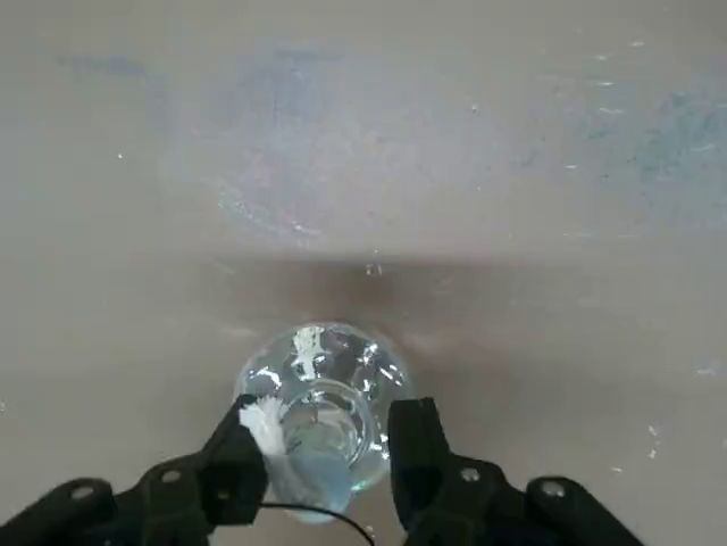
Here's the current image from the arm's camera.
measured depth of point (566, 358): 23 centimeters
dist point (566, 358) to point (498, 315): 4 centimeters
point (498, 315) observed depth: 22 centimeters
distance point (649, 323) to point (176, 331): 24 centimeters
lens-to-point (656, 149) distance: 21 centimeters
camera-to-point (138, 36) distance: 21 centimeters
